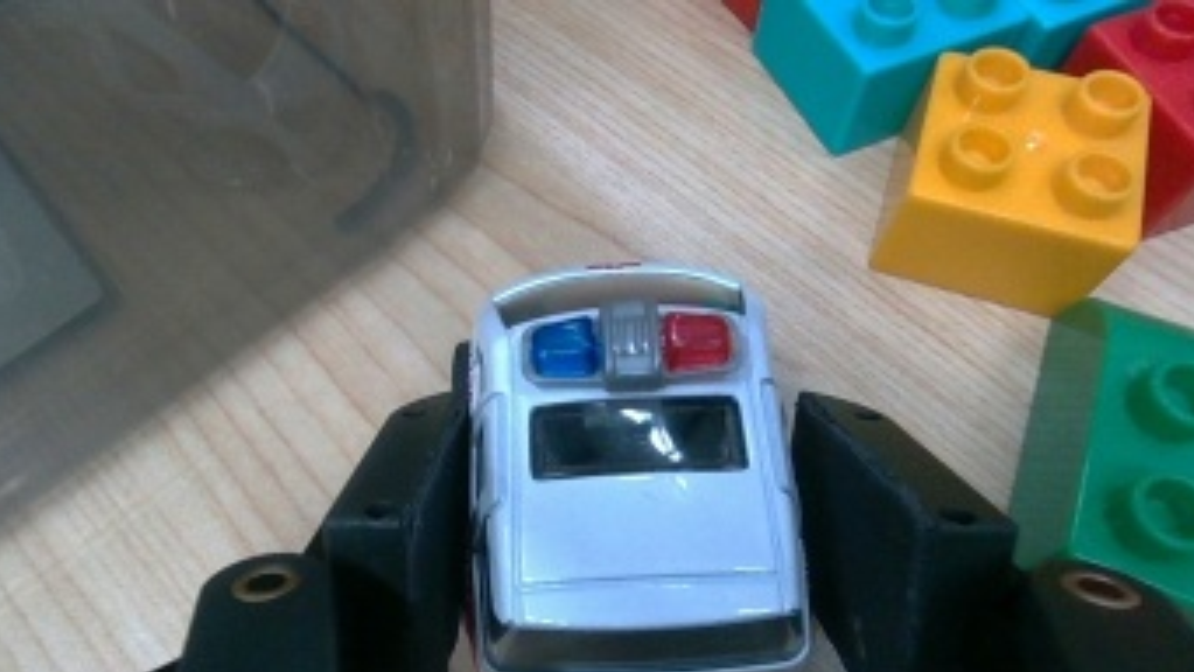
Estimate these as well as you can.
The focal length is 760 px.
### With the green block at (1174, 474) as reference, answer right or left: where is the toy police car at (632, 488) in the image?
left

### The direction from the yellow block at (1017, 173) to the toy police car at (632, 488) in the image: down or up?
down

### Is the yellow block at (1017, 173) wider than 1.6 centimeters in width? (Y/N)
Y

### Okay, so there's the toy police car at (632, 488). Is the yellow block at (1017, 173) farther from the camera than that, or closer?
farther

